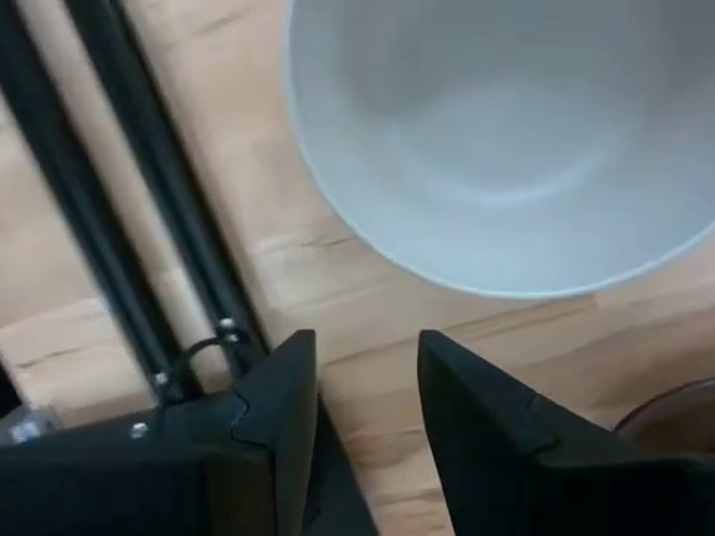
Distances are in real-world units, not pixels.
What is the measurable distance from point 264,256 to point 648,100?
202 mm

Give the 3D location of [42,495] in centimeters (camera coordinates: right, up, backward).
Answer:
(-2.3, -1.7, -3.3)

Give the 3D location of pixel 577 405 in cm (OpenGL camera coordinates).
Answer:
(12.1, -7.6, -27.3)

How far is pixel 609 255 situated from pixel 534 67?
96mm

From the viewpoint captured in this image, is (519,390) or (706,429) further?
(706,429)

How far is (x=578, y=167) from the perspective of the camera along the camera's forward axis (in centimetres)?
23.7

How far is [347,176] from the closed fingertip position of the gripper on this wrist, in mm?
105

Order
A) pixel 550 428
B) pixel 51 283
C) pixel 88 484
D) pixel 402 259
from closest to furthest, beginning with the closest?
1. pixel 88 484
2. pixel 550 428
3. pixel 402 259
4. pixel 51 283

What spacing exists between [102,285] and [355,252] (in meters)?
0.146

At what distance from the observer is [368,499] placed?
310 millimetres

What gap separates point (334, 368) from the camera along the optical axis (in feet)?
0.941

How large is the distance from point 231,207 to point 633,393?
0.792 ft

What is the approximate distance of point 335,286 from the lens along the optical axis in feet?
0.892

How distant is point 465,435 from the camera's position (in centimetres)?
8.1

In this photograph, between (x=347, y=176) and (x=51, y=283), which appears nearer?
(x=347, y=176)

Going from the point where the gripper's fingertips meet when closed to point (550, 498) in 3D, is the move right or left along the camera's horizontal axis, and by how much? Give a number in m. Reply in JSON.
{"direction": "right", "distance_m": 0.019}

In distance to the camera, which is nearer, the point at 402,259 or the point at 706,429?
the point at 402,259

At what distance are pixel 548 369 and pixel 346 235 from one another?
0.436ft

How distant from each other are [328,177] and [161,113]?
0.116 meters

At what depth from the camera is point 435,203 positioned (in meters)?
0.225

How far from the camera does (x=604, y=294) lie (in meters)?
0.253

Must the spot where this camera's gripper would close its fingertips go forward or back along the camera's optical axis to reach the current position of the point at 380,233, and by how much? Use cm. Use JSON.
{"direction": "forward", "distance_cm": 8.4}

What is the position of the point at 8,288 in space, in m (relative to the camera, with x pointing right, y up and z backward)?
(-0.227, -0.013, -0.298)

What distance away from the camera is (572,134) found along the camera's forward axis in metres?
0.233

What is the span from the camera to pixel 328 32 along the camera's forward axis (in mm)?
192

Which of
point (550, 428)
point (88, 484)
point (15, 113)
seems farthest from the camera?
point (15, 113)

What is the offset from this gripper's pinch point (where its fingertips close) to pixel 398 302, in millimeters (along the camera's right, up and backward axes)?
(19, 1, -160)
